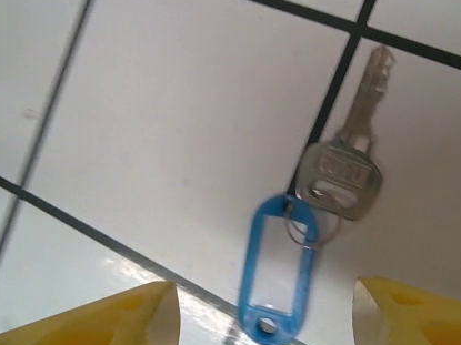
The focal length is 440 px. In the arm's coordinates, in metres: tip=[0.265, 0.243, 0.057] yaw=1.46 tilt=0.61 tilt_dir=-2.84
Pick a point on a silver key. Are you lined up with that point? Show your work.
Silver key: pixel (338, 180)
Going straight down, the gripper lands at: (304, 261)
Error right in the image: about 0.012 m
Error up in the image: about 0.026 m
Image right, in the arm's axes = (cos(yaw), sin(yaw)) = (cos(1.46), sin(1.46)) = (0.111, 0.994)
Image up, in the arm's axes = (-sin(yaw), cos(yaw)) = (-0.994, 0.111)
Move = error right * image right + error up * image up = 0.012 * (0.111, 0.994) + 0.026 * (-0.994, 0.111) = (-0.025, 0.015) m
Goal = tip + move = (0.265, 0.243) + (-0.025, 0.015) = (0.240, 0.258) m
Distance to move = sqrt((-0.025)^2 + 0.015^2) = 0.029 m
Lined up (within 0.02 m)? 0.029 >= 0.02, so no
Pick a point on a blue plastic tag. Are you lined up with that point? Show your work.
Blue plastic tag: pixel (271, 327)
Going straight down, the gripper lands at: (304, 261)
Error right in the image: about -0.011 m
Error up in the image: about -0.021 m
Image right, in the arm's axes = (cos(yaw), sin(yaw)) = (cos(1.46), sin(1.46)) = (0.111, 0.994)
Image up, in the arm's axes = (-sin(yaw), cos(yaw)) = (-0.994, 0.111)
Move = error right * image right + error up * image up = -0.011 * (0.111, 0.994) + (-0.021) * (-0.994, 0.111) = (0.020, -0.013) m
Goal = tip + move = (0.265, 0.243) + (0.020, -0.013) = (0.285, 0.230) m
Distance to move = sqrt(0.020^2 + (-0.013)^2) = 0.024 m
Lined up (within 0.02 m)? 0.024 >= 0.02, so no
